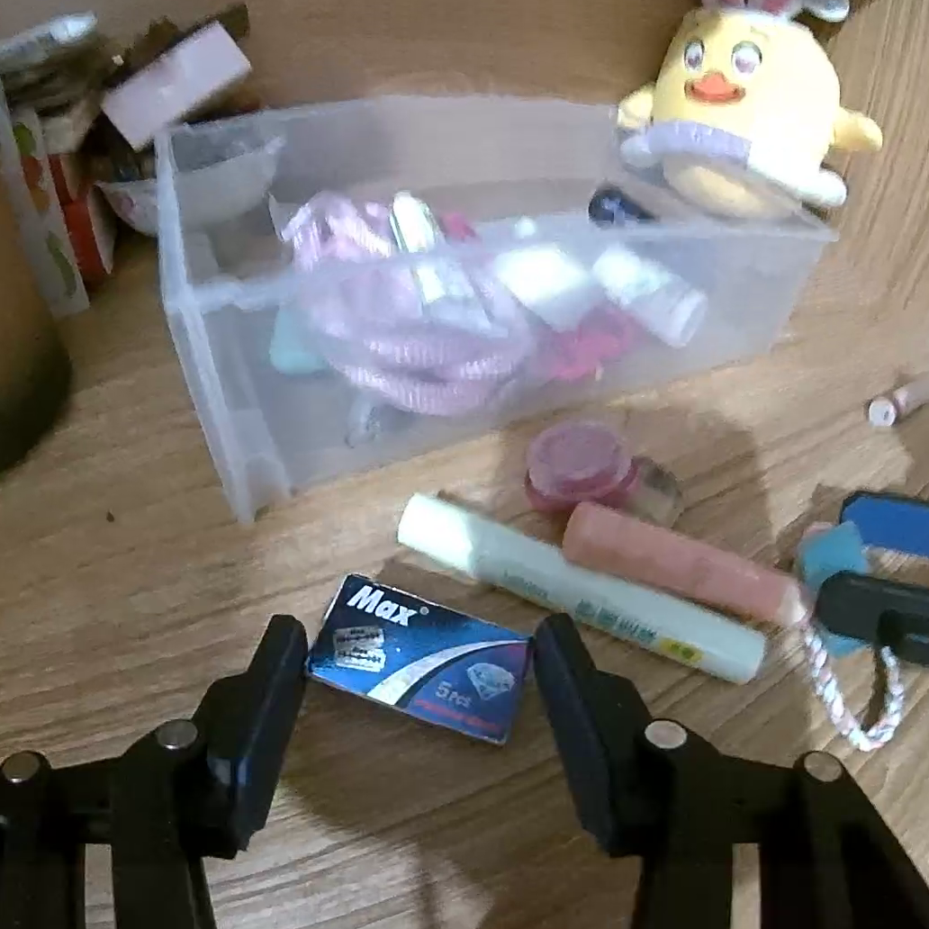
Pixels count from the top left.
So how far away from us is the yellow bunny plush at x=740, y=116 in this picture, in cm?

25.9 cm.

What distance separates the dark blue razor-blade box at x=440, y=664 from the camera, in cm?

12.2 cm.

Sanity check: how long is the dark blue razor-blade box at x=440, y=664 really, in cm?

5.0 cm.

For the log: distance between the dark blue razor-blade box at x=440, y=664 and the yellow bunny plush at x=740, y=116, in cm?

37.9 cm.

